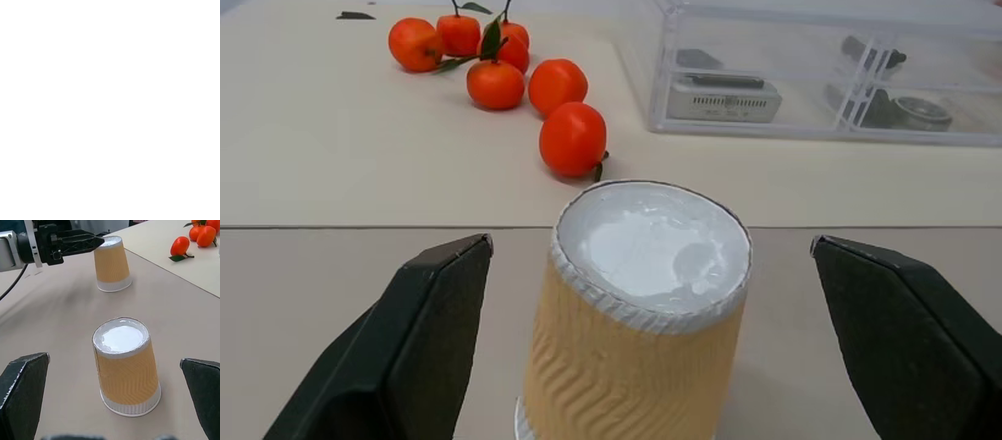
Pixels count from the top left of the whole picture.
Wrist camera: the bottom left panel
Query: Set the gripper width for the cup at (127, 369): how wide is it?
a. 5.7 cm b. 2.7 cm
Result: a
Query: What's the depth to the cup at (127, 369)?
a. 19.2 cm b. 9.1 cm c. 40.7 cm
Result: a
